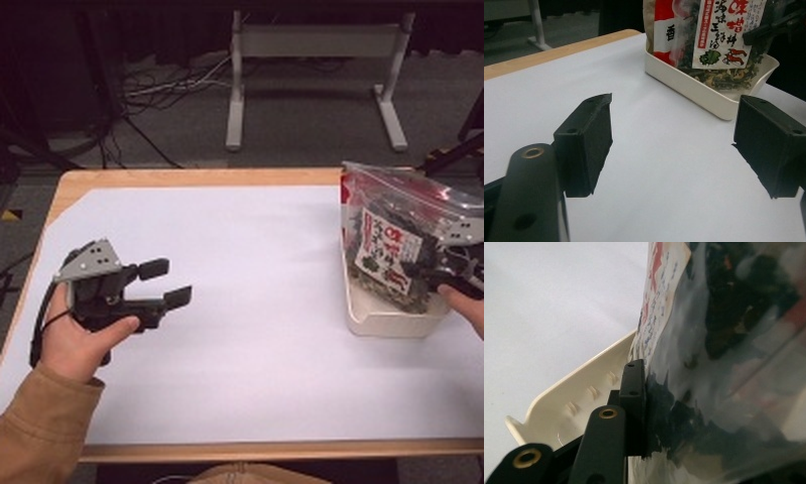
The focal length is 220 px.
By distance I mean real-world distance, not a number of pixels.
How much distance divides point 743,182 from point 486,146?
1.088 ft

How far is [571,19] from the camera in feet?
7.766

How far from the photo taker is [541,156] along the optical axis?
0.236 ft

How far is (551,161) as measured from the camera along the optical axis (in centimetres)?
6.9

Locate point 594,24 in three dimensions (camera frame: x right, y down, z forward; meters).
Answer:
(-0.535, -1.021, 2.356)

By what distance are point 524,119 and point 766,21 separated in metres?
0.401

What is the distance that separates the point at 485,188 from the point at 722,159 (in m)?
0.297

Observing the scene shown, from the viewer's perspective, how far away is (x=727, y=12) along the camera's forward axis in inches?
13.13

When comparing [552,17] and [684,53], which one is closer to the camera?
[684,53]

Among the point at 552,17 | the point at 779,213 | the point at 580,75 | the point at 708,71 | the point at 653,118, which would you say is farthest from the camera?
the point at 552,17

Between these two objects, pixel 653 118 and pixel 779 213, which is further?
pixel 653 118

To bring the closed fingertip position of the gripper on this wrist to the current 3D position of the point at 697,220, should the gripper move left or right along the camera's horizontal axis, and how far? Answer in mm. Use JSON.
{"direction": "right", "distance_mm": 48}

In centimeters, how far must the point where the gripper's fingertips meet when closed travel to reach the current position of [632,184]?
18.0

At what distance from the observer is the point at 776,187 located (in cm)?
7.9

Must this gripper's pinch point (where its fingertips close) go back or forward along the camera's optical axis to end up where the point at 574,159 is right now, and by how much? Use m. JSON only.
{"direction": "back", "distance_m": 0.030}

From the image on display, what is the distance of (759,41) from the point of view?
13.84 inches

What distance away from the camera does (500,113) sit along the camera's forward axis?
1.062 ft

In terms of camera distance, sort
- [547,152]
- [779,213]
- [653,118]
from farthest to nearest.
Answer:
[653,118], [779,213], [547,152]

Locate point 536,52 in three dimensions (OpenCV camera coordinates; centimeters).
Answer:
(-84.1, -53.9, 175.9)

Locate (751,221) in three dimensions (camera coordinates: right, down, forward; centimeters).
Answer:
(12.6, 11.8, 24.8)

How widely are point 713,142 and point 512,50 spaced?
1869 millimetres

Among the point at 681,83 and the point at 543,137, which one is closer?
the point at 543,137

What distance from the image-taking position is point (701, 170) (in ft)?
0.968

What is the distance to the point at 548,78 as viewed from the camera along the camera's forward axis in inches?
15.90

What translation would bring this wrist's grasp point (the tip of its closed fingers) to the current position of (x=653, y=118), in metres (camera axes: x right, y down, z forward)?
(0.002, 0.000, 0.253)

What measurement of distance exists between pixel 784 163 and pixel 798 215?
262 mm
